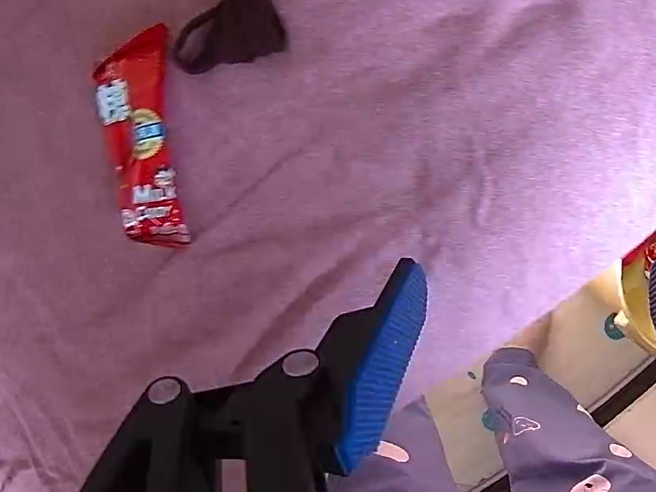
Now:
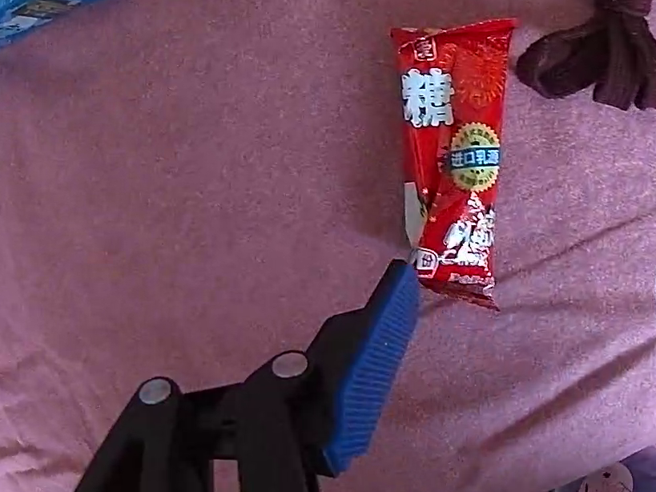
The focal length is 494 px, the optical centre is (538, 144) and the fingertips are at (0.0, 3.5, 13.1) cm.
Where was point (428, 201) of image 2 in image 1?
[122, 174]
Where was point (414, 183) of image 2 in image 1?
[114, 165]
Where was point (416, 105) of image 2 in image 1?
[107, 109]
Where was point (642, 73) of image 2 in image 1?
[243, 29]
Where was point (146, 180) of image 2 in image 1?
[3, 219]
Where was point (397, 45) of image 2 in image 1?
[94, 73]
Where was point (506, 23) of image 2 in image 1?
[154, 29]
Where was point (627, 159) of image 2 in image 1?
[278, 102]
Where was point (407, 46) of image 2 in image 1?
[96, 72]
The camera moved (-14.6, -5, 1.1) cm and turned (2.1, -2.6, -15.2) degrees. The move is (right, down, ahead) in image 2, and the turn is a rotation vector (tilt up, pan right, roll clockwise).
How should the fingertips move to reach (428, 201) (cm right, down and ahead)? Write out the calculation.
In image 1: (122, 174)
Lens distortion: too large to triangulate
Depth by eye ≈ 16.7 cm
Right of the camera = (x − centre x) × depth / focal length = (428 − 538) × 16.7 / 494 = -3.7 cm
Down from the camera = (y − centre y) × depth / focal length = (201 − 144) × 16.7 / 494 = 1.9 cm
Offset = (right, down, depth) − fingertips = (-3.7, 1.9, 16.7) − (0.0, 3.5, 13.1) = (-3.7, -1.6, 3.6) cm
Between the fingers? no
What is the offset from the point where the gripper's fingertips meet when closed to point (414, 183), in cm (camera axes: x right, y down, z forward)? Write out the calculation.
In image 1: (114, 165)
Lens distortion: too large to triangulate
Depth by eye ≈ 17.3 cm
Right of the camera = (x − centre x) × depth / focal length = (414 − 538) × 17.3 / 494 = -4.3 cm
Down from the camera = (y − centre y) × depth / focal length = (183 − 144) × 17.3 / 494 = 1.4 cm
Offset = (right, down, depth) − fingertips = (-4.3, 1.4, 17.3) − (0.0, 3.5, 13.1) = (-4.3, -2.1, 4.2) cm
Between the fingers? no
